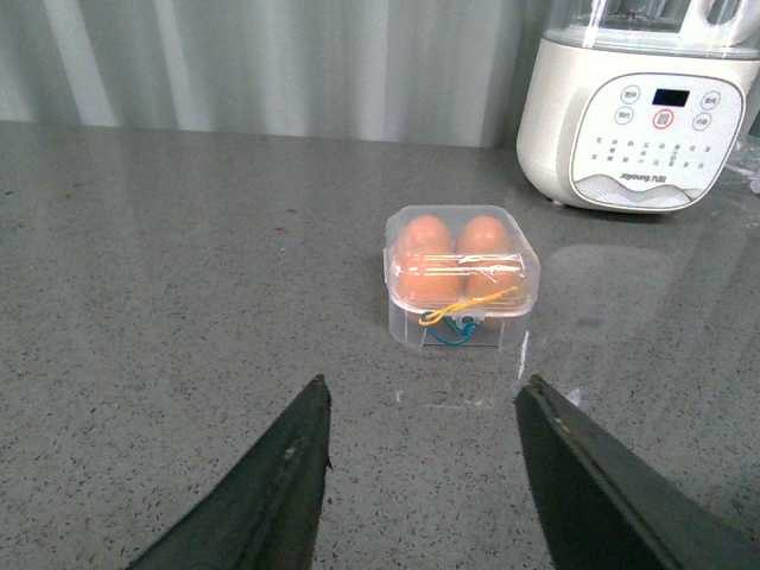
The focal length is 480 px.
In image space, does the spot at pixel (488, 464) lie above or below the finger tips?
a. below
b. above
a
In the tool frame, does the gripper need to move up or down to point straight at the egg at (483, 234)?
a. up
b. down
b
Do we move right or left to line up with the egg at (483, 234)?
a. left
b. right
b
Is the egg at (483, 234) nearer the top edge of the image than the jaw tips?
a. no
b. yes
b
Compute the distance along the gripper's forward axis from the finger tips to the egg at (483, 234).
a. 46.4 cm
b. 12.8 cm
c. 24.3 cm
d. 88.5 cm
c
